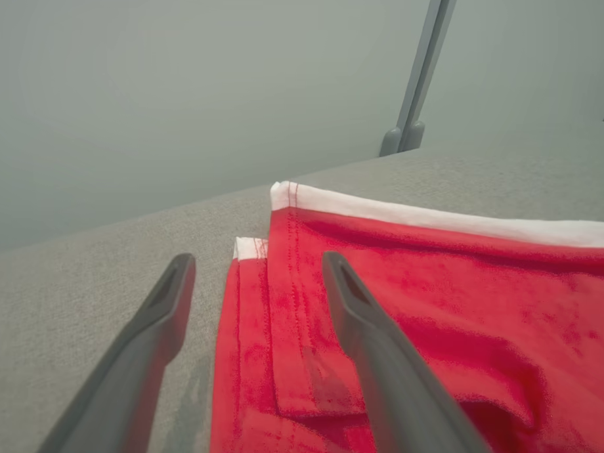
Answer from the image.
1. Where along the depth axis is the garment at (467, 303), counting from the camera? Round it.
17 centimeters
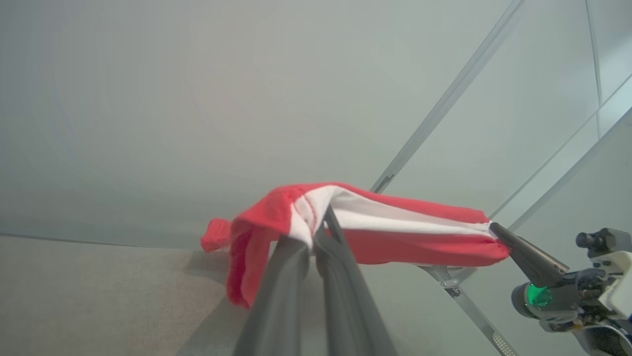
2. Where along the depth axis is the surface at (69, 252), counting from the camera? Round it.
24 centimeters
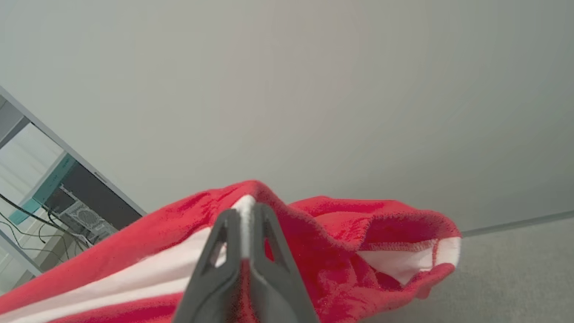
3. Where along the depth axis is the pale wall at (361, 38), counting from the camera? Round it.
45 centimeters
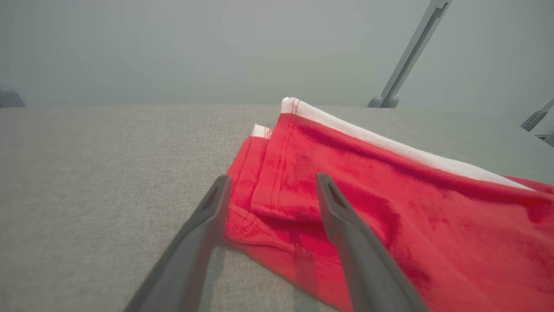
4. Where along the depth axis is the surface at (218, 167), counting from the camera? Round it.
19 centimeters
